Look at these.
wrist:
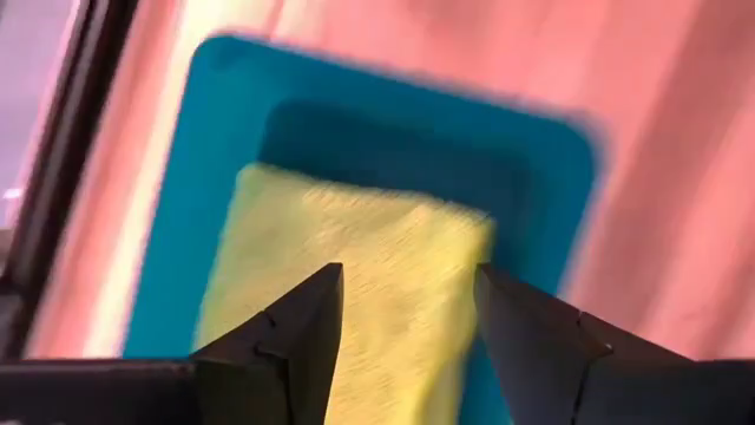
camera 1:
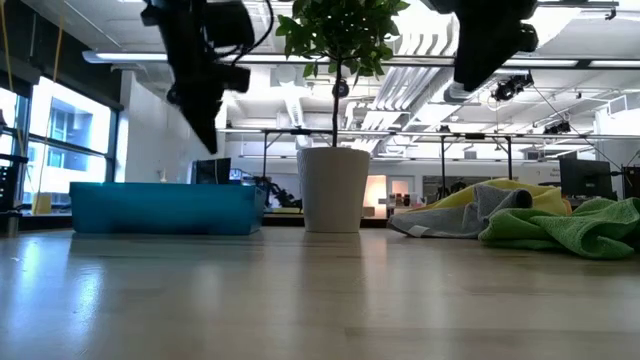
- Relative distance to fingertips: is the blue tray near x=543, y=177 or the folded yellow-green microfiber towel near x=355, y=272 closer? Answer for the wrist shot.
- the folded yellow-green microfiber towel
